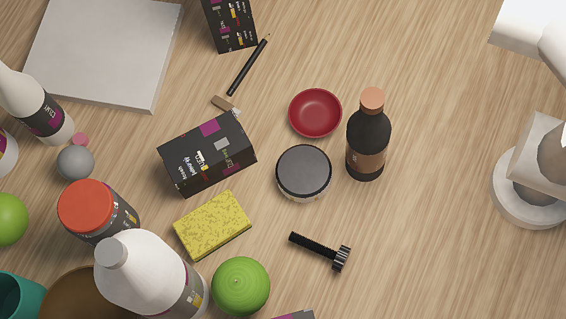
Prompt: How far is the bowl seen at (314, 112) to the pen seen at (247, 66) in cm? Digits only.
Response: 13.7

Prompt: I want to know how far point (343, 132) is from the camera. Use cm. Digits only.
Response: 100.7

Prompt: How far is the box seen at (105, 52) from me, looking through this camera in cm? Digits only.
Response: 106.5

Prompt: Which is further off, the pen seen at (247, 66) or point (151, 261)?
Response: pen seen at (247, 66)

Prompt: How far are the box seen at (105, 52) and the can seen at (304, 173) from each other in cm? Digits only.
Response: 39.8

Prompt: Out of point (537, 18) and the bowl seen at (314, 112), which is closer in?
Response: point (537, 18)

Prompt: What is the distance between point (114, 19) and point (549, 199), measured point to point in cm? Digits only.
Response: 74.1

